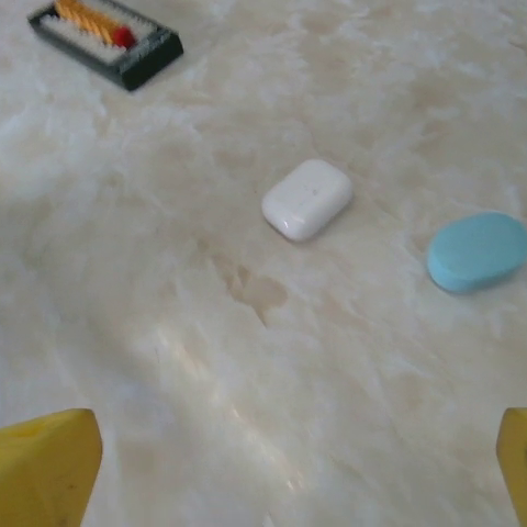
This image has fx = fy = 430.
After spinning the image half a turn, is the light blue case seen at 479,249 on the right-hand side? No.
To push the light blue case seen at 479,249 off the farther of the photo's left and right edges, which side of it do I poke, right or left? Right.
